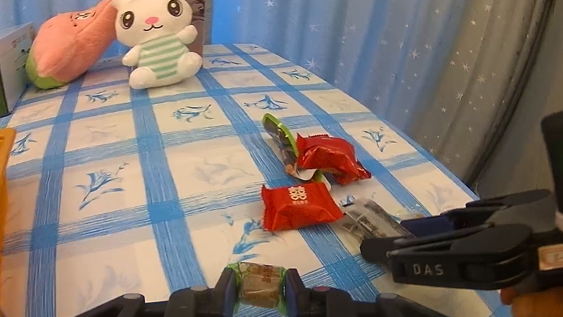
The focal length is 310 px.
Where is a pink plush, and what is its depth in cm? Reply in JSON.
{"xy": [72, 40], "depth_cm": 39.3}
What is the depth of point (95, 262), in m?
0.211
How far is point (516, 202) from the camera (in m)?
0.170
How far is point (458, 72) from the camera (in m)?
0.882
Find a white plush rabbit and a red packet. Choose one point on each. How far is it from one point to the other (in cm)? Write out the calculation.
White plush rabbit: pixel (152, 23), depth ≈ 38.1 cm
Red packet: pixel (294, 207), depth ≈ 24.7 cm
Difference across the image ≈ 32.8 cm
Depth difference = 38.1 - 24.7 = 13.4 cm
Distance = √(difference across the image² + depth difference²) = √(32.8² + 13.4²) = 35.4 cm
